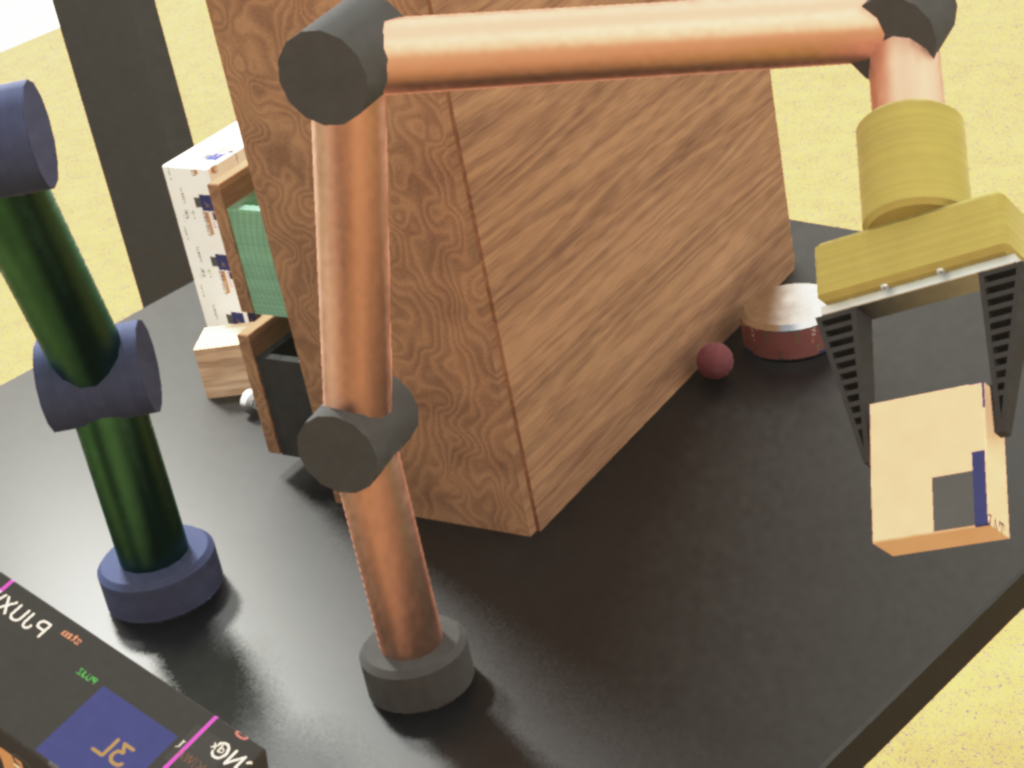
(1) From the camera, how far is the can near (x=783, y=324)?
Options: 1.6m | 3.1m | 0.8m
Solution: 1.6m
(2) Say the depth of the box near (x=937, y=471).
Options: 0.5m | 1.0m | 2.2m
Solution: 1.0m
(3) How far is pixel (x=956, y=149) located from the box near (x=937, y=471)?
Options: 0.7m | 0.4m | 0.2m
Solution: 0.2m
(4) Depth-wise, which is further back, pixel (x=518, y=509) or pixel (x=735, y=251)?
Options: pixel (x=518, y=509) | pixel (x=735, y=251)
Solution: pixel (x=735, y=251)
